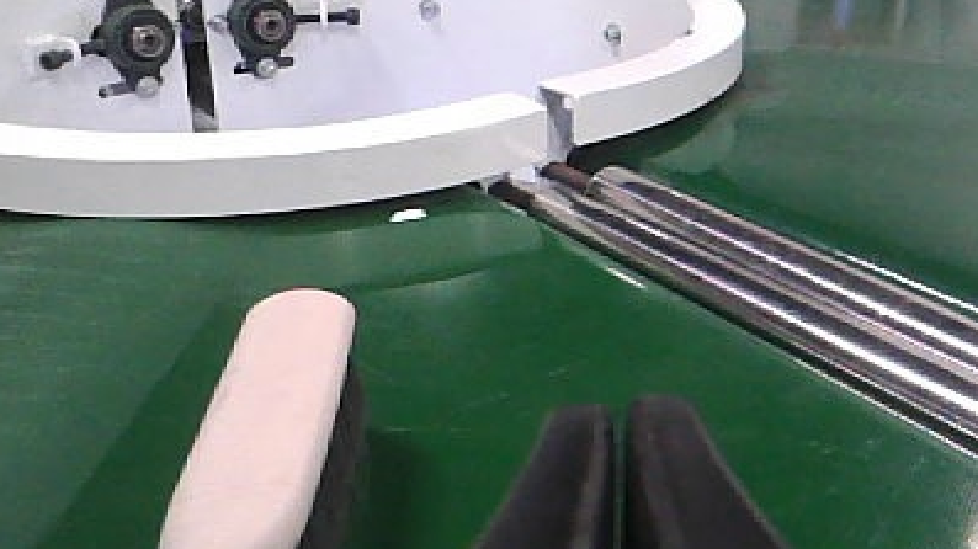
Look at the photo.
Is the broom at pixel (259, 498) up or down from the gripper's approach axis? down
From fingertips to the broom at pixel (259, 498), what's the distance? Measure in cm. 22.1 cm
